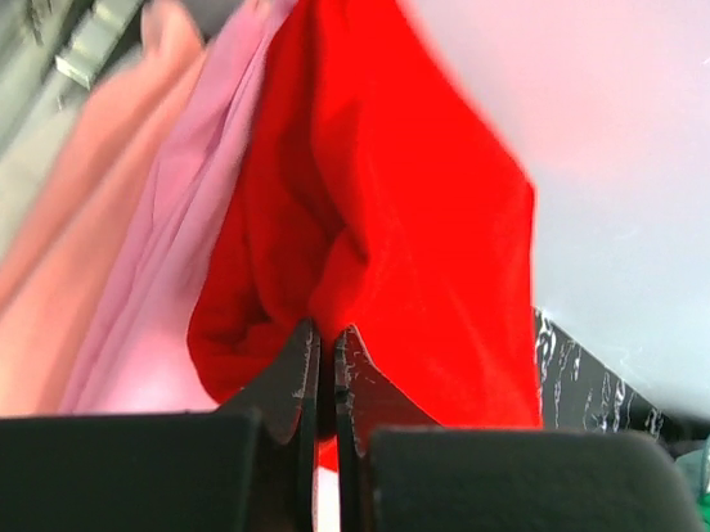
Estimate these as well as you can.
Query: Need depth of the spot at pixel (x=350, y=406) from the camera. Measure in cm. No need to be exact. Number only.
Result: 8
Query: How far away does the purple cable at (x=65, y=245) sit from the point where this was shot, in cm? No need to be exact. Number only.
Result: No purple cable in this image.
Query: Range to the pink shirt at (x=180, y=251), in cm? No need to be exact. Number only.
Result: 17
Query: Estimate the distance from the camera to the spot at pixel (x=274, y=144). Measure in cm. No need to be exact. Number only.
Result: 17
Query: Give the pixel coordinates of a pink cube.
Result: Can't see any pink cube.
